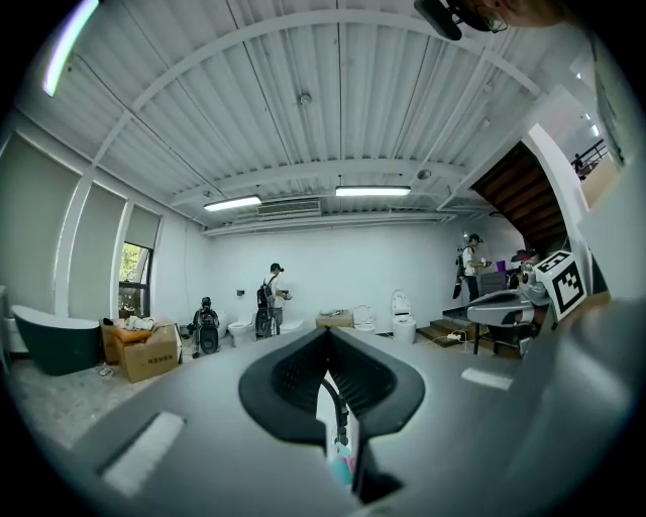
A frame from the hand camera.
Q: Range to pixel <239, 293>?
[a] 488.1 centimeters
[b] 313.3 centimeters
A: b
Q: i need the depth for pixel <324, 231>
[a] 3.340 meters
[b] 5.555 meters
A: a
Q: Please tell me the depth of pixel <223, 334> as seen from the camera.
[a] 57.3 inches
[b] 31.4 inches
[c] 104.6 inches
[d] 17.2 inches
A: c
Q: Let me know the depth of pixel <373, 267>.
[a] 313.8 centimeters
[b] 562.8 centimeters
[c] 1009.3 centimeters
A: a
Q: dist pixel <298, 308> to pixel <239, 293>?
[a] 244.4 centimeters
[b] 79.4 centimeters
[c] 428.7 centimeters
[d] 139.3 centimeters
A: d
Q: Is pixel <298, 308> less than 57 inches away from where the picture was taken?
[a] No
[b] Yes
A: a
